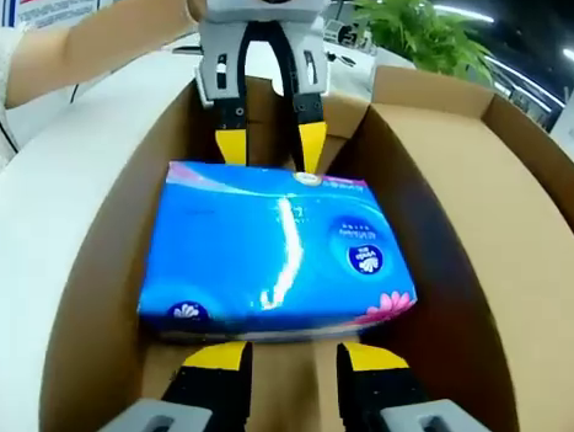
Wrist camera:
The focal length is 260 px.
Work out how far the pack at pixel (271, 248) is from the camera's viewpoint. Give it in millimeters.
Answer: 121 mm
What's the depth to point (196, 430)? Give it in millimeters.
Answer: 43 mm
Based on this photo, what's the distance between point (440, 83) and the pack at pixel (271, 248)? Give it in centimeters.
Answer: 22.7 cm
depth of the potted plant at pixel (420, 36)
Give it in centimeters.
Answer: 39.8 cm
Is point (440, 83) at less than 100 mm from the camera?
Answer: no
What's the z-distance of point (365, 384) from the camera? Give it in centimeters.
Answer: 7.2 cm
